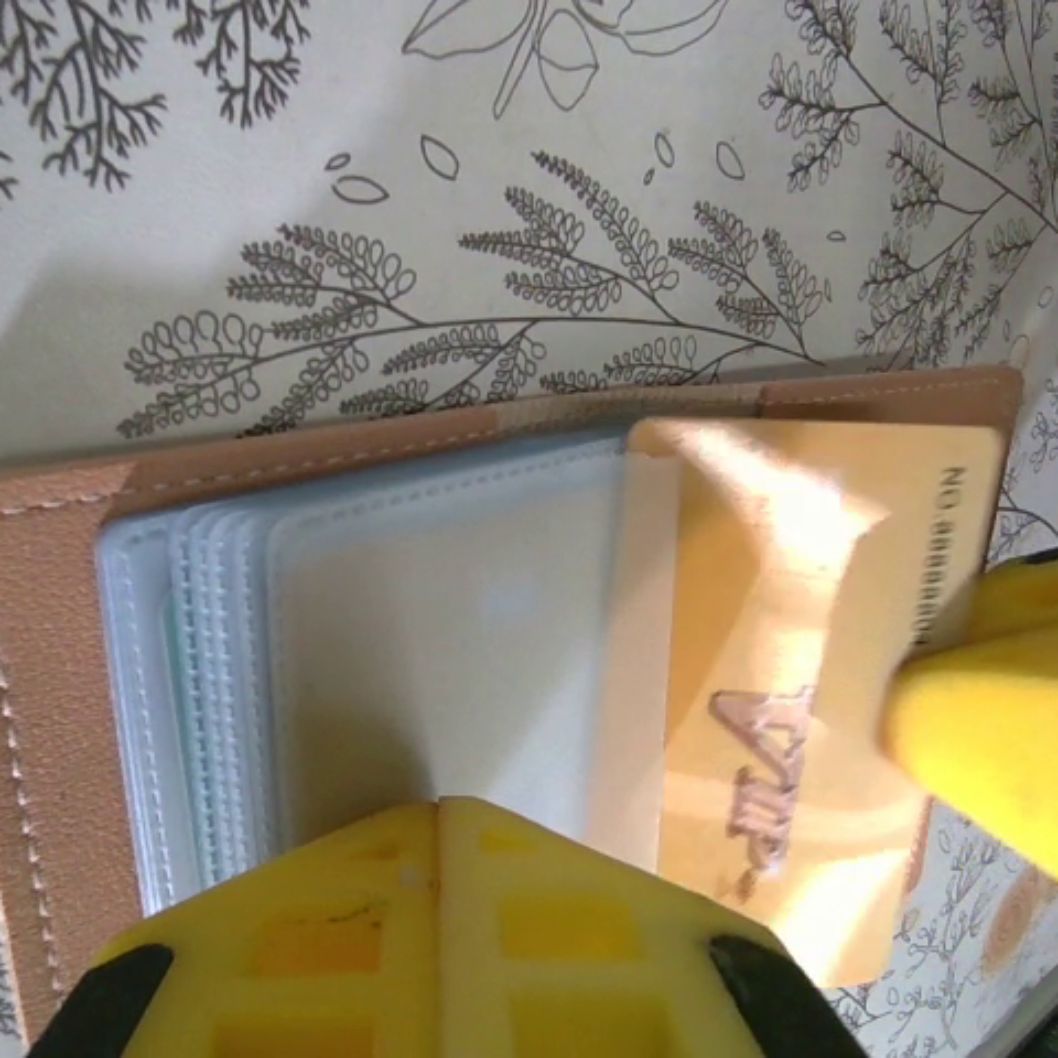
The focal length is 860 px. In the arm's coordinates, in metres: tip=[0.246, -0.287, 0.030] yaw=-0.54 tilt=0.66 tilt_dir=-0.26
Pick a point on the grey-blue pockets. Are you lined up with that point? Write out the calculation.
Grey-blue pockets: at (437, 594)
Spot straight below the gripper: (365, 782)
Gap right in the image ≈ 0.001 m
Gap up in the image ≈ 0.028 m
Image right, in the arm's axes = (cos(yaw), sin(yaw)) = (cos(-0.54), sin(-0.54)) = (0.858, -0.514)
Image up, in the arm's axes = (-sin(yaw), cos(yaw)) = (0.514, 0.858)
Move = gap right * image right + gap up * image up = 0.001 * (0.858, -0.514) + 0.028 * (0.514, 0.858) = (0.015, 0.024) m
Target = tip + move = (0.246, -0.287) + (0.015, 0.024) = (0.261, -0.263) m
Length of the move = sqrt(0.015^2 + 0.024^2) = 0.028 m
Lined up (within 0.02 m)? 0.028 >= 0.02, so no
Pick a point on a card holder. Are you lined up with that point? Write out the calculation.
Card holder: at (42, 660)
Spot straight below the gripper: (365, 782)
Gap right in the image ≈ -0.035 m
Gap up in the image ≈ 0.027 m
Image right, in the arm's axes = (cos(yaw), sin(yaw)) = (cos(-0.54), sin(-0.54)) = (0.858, -0.514)
Image up, in the arm's axes = (-sin(yaw), cos(yaw)) = (0.514, 0.858)
Move = gap right * image right + gap up * image up = -0.035 * (0.858, -0.514) + 0.027 * (0.514, 0.858) = (-0.016, 0.041) m
Target = tip + move = (0.246, -0.287) + (-0.016, 0.041) = (0.230, -0.246) m
Length of the move = sqrt((-0.016)^2 + 0.041^2) = 0.044 m
Lined up (within 0.02 m)? 0.044 >= 0.02, so no
